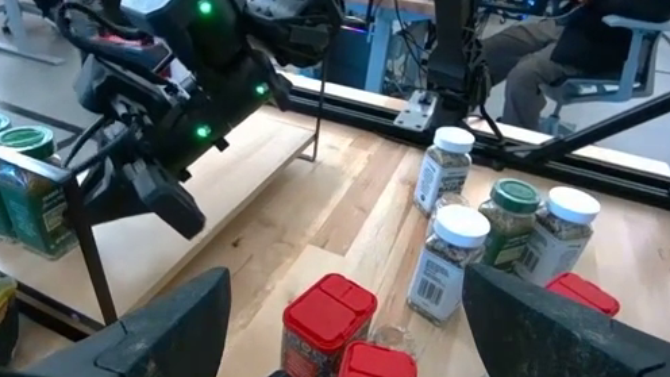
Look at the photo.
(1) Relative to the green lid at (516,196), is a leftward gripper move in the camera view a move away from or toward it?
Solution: away from
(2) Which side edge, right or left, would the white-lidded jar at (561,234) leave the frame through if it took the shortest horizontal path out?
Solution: right
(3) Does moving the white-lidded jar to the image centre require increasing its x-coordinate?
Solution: no
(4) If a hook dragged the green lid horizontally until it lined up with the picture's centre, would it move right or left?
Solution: left
